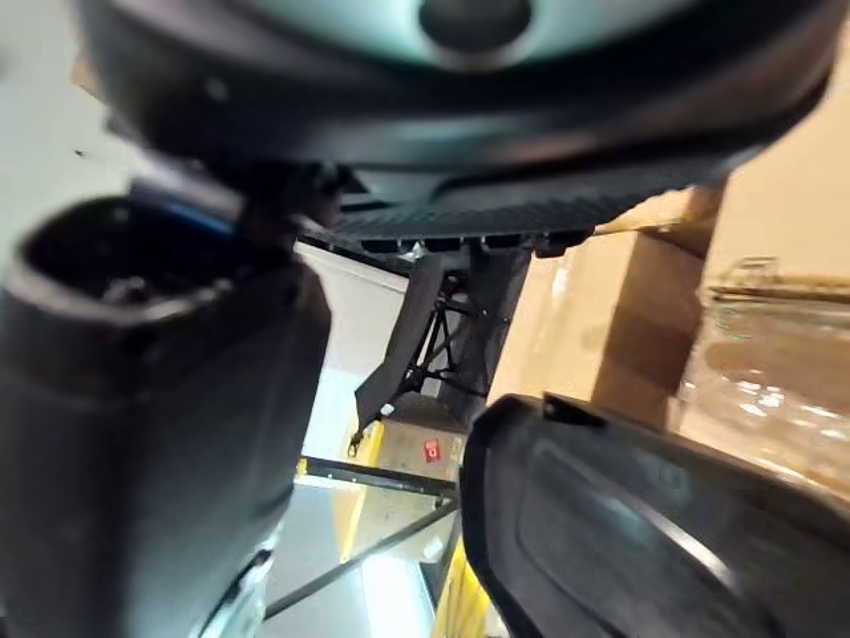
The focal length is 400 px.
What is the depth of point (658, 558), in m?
0.168
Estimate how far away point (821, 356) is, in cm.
15.6
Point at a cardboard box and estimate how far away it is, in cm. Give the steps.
Location: (606, 318)
Endpoints: (581, 399), (633, 233)
Apparent span = √((633 - 581)² + (399 - 233)²) = 174 px
Physical span ≈ 11.0 cm
Depth = focal length × physical span / apparent span = 400 × 11.0 / 174 = 25.3 cm
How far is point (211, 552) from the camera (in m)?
0.061
